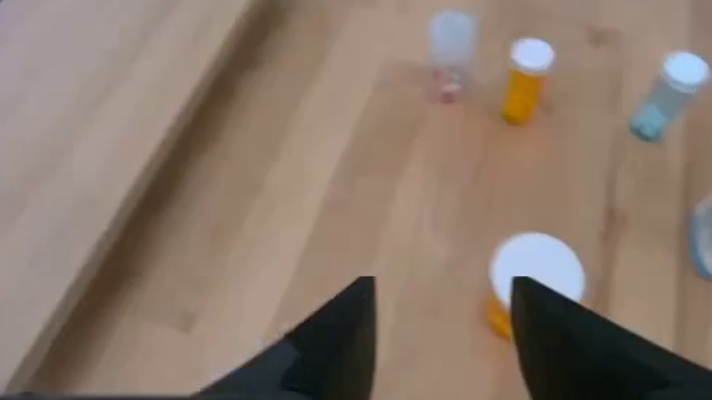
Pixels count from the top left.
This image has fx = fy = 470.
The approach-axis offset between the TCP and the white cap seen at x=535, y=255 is 11.3 centimeters.
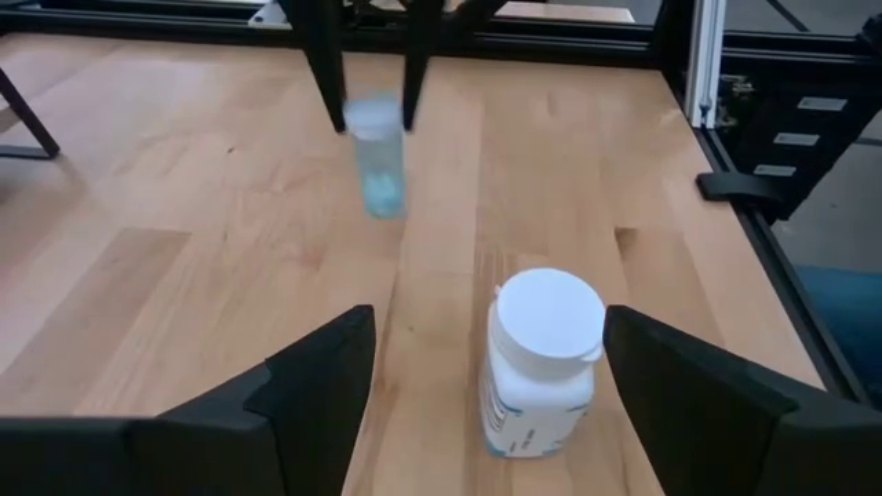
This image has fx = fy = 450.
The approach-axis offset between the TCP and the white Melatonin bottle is 2.9 centimeters.
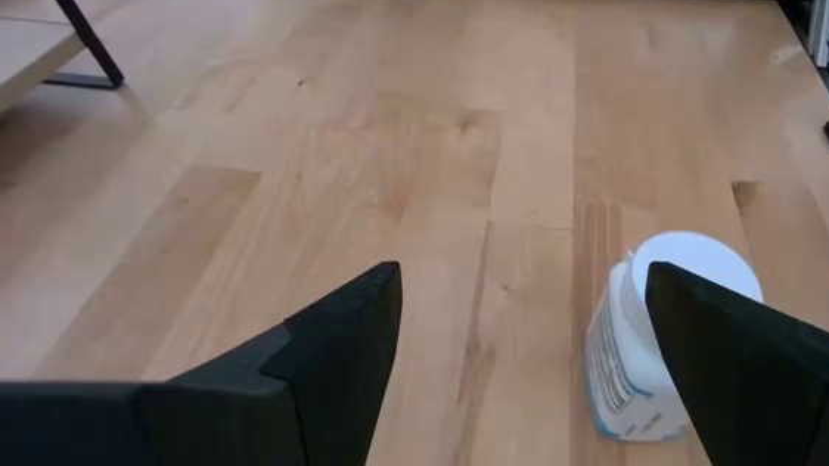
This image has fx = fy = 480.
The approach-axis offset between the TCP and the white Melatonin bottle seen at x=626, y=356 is 3.2 centimeters.
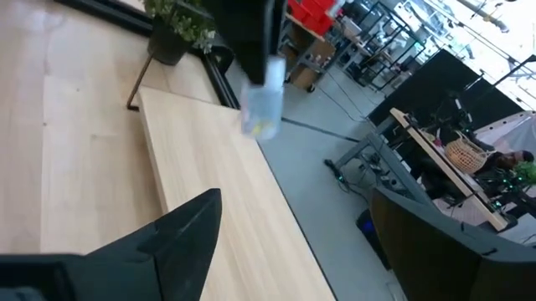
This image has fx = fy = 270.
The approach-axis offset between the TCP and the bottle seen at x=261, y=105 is 10.9 centimeters.
